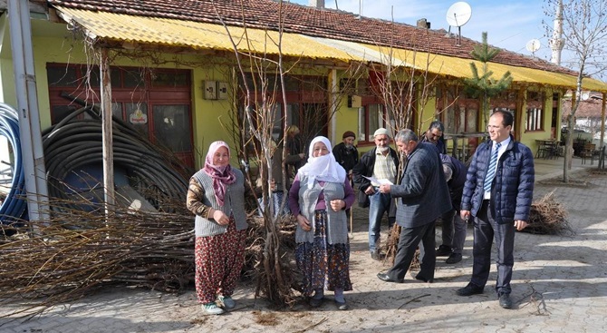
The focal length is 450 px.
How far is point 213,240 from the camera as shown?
3.55 meters

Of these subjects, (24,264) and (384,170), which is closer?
(24,264)

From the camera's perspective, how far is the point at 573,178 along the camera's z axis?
12344mm

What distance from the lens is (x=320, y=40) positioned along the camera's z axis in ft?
30.3

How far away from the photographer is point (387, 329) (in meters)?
3.45

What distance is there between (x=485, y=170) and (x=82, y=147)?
5.18 metres

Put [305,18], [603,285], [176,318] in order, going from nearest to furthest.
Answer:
[176,318] → [603,285] → [305,18]

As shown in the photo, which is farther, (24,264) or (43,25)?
(43,25)

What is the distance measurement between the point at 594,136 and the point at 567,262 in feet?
73.0

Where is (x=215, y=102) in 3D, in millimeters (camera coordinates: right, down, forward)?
(-1640, -1177, 8266)

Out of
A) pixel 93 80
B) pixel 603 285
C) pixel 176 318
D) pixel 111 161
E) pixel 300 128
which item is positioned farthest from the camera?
pixel 300 128

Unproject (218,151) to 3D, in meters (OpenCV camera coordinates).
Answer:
(-0.66, -0.12, 3.49)

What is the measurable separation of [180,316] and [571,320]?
3.15 m

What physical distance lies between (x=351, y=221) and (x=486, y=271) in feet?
9.12

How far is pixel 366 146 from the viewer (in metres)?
11.3

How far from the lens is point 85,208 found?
557 centimetres

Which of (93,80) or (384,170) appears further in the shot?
(93,80)

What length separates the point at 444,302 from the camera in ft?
12.9

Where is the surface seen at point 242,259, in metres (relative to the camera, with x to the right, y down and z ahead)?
(-0.52, 0.79, 3.78)

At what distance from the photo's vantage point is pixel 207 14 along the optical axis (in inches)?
324

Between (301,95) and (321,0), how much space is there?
306 inches

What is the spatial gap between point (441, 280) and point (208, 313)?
2.30m

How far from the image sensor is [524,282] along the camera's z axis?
4.41 m
